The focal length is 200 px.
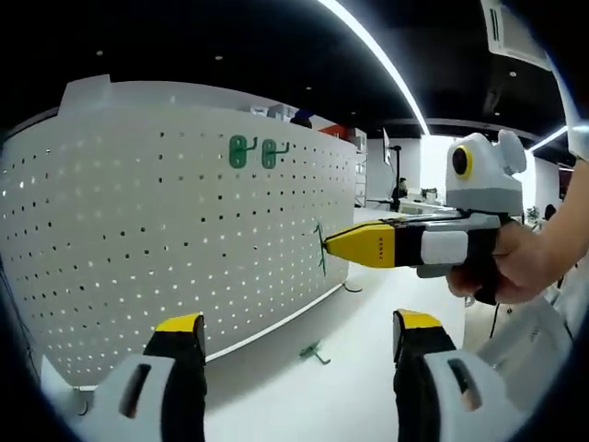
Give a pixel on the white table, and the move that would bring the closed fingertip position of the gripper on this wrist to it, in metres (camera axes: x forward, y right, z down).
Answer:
(350, 387), offset (0.081, 0.082, 0.189)

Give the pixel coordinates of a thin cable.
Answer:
(350, 288)

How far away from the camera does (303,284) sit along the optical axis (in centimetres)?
38.7

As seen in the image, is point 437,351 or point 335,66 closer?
point 437,351

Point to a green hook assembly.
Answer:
(322,262)

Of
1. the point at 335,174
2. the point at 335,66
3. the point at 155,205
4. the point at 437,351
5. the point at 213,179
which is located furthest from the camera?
the point at 335,66

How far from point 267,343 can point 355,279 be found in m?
0.336

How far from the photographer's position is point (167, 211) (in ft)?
0.608

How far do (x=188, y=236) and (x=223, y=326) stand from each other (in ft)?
0.511

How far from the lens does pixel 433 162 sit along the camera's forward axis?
13.578 ft

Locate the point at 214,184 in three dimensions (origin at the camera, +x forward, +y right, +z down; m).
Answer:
(0.223, -0.101, -0.050)

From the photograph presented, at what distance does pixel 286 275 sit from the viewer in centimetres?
34.5

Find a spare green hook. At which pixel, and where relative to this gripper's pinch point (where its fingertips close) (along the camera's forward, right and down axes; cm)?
(315,353), offset (15.7, 3.4, 16.9)

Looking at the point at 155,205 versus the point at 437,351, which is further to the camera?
the point at 155,205

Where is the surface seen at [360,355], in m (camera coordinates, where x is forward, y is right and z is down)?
(0.268, 0.110, 0.226)

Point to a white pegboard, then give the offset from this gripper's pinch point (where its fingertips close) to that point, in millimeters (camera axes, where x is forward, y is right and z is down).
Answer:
(139,239), offset (39, -172, -34)

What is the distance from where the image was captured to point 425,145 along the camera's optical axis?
4.220 m

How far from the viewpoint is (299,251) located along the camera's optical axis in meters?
0.359

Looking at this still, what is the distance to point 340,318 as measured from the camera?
1.237 feet

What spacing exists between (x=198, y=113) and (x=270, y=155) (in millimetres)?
123

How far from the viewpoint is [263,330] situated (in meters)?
0.327

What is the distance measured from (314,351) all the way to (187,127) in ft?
1.249
